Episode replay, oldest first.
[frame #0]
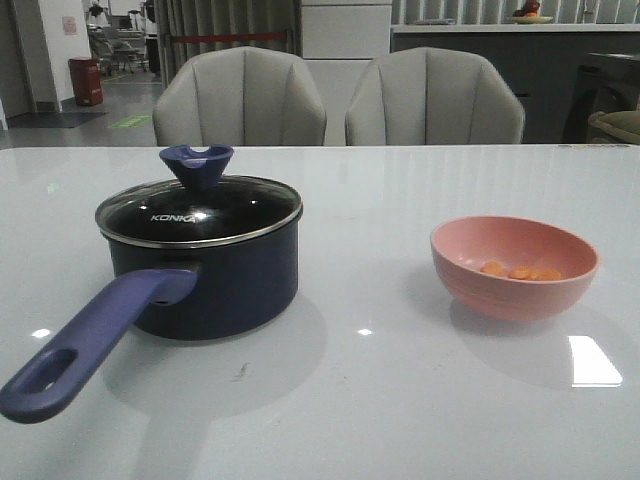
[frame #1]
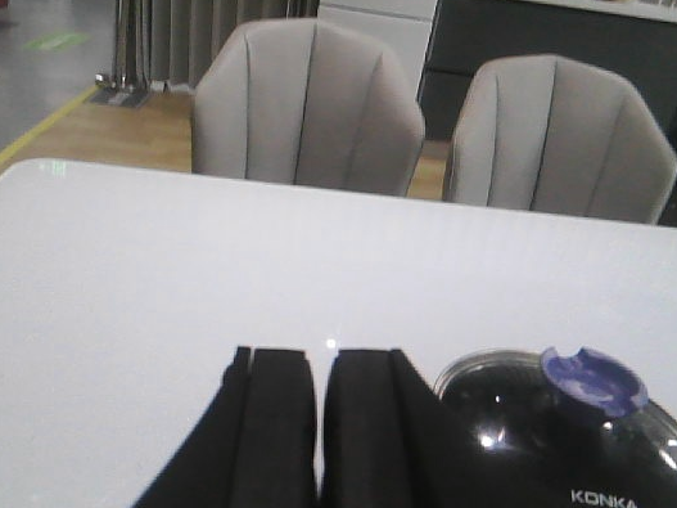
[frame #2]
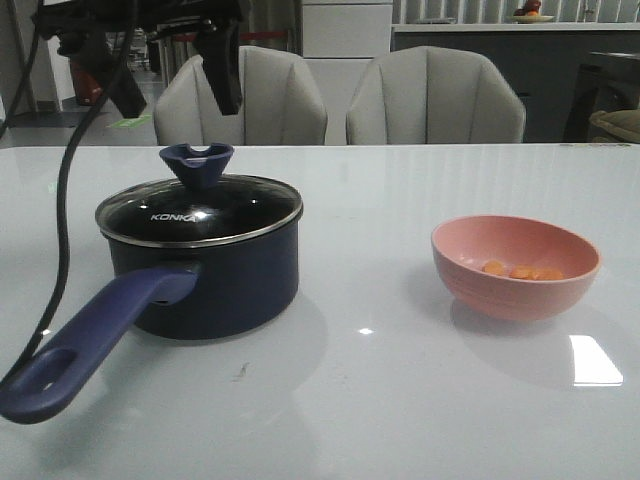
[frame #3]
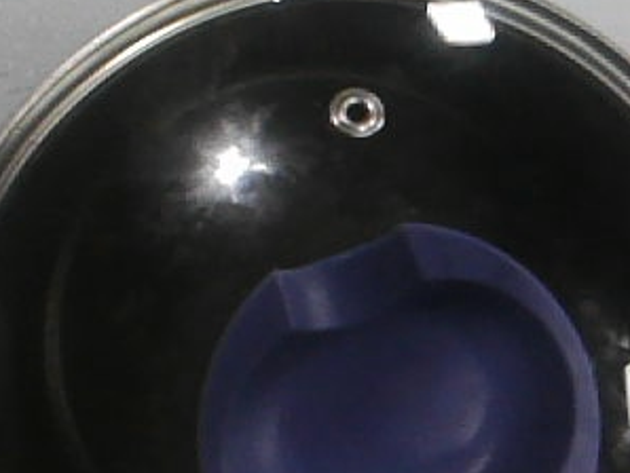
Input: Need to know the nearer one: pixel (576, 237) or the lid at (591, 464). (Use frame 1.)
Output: The lid at (591, 464).
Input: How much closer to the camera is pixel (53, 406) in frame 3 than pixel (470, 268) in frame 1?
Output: 19.5 inches.
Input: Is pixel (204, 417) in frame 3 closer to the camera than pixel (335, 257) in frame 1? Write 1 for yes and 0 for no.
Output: 1
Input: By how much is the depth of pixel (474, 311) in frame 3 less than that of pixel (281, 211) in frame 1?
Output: 26.6 inches.
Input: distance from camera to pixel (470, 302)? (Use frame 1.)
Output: 27.6 inches.
